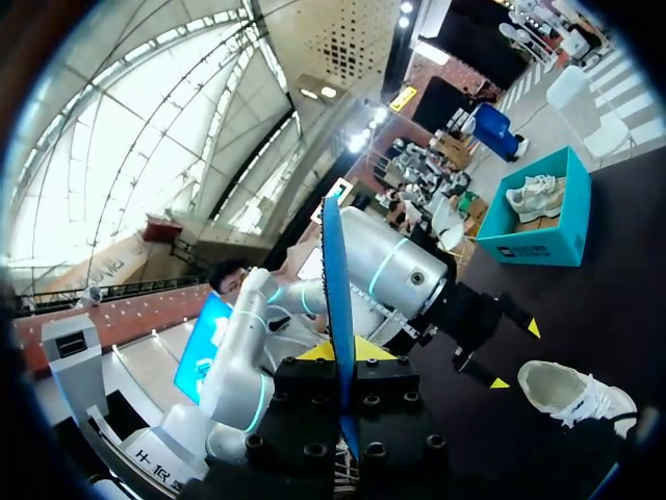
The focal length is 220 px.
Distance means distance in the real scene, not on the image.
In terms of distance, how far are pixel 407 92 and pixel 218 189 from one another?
20.029 ft

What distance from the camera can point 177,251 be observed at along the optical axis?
431.6 centimetres

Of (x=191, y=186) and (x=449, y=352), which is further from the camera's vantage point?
(x=191, y=186)

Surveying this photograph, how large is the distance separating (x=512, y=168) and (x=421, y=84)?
15.187 ft

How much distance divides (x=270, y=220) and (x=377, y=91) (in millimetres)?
5421

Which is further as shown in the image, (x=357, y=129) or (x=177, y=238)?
(x=357, y=129)

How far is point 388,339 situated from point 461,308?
1316 millimetres

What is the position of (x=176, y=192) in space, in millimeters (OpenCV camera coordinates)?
(-3959, -1481, 3765)

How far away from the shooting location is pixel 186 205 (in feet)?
14.162

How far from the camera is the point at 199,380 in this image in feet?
3.911

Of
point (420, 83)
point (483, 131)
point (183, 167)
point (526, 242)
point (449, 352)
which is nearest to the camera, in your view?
point (526, 242)

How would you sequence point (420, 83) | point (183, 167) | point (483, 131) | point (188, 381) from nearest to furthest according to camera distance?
point (188, 381) → point (483, 131) → point (183, 167) → point (420, 83)

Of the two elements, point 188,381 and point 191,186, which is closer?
point 188,381

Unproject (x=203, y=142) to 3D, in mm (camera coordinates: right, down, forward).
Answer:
(-3277, -2592, 3686)

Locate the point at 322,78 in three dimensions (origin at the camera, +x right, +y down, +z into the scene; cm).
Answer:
(-77.7, -539.8, 502.1)

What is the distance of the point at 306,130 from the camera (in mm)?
6061

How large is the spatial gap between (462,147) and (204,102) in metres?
5.810

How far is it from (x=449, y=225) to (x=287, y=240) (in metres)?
6.426

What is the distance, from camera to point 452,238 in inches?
81.07

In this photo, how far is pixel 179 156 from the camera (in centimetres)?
330.5

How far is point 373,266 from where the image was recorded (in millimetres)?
287

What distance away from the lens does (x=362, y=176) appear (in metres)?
6.722

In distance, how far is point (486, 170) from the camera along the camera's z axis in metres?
3.135
